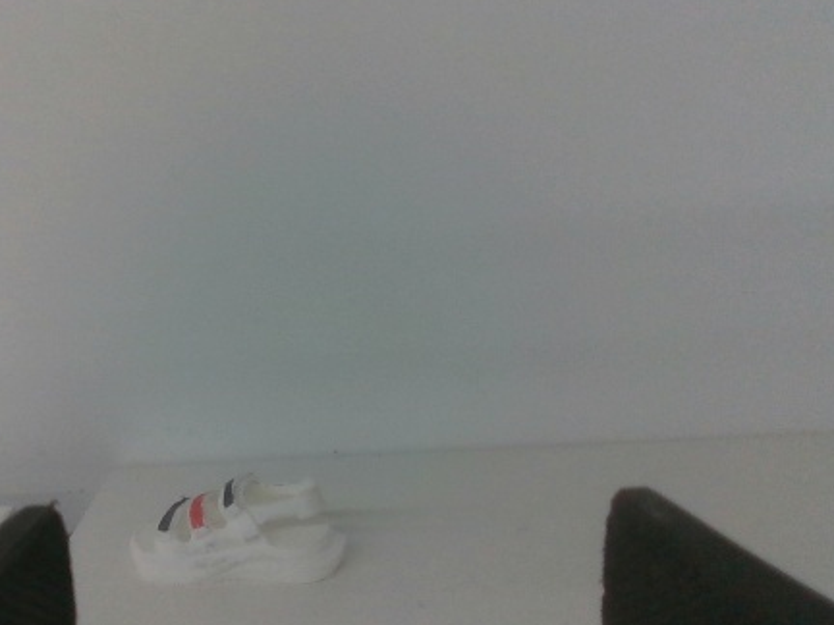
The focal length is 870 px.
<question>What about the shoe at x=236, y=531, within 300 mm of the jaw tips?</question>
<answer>no</answer>
